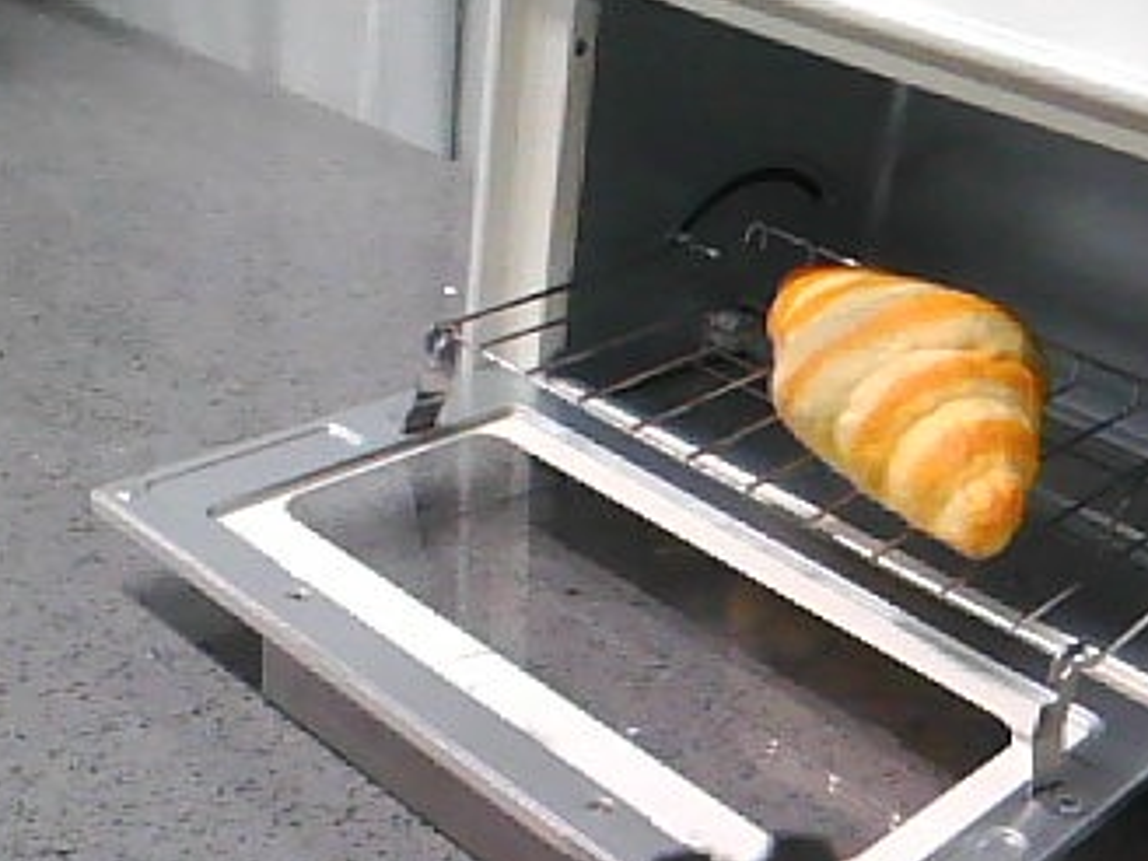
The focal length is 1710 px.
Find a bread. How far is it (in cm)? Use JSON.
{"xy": [904, 379], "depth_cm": 48.7}
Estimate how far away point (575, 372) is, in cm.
62.0
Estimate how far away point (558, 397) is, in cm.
60.2
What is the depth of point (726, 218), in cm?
66.2
